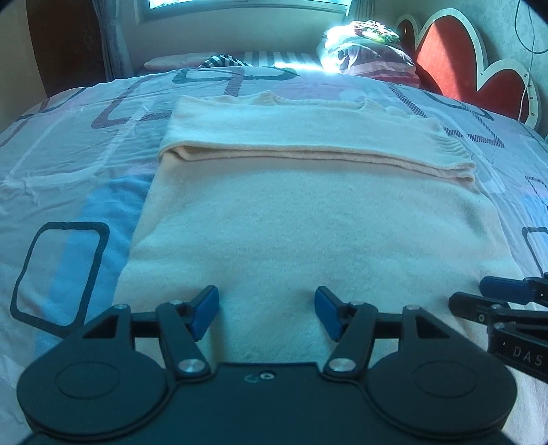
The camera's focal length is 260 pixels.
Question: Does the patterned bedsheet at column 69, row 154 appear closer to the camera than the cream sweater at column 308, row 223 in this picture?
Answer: no

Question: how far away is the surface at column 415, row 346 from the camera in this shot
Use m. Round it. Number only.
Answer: 0.06

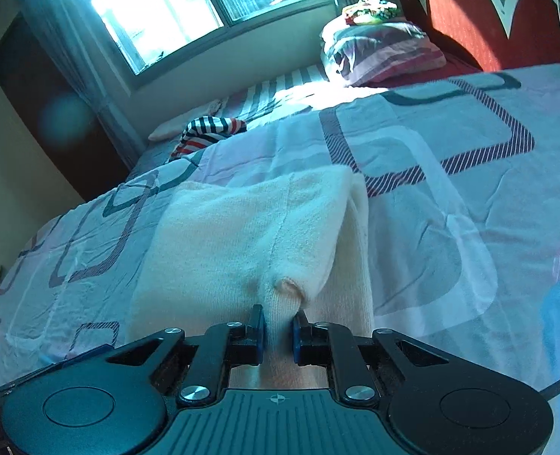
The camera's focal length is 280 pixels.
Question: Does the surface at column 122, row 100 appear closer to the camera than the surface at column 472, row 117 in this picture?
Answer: no

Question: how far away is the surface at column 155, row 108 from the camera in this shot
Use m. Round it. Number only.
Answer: 1.85

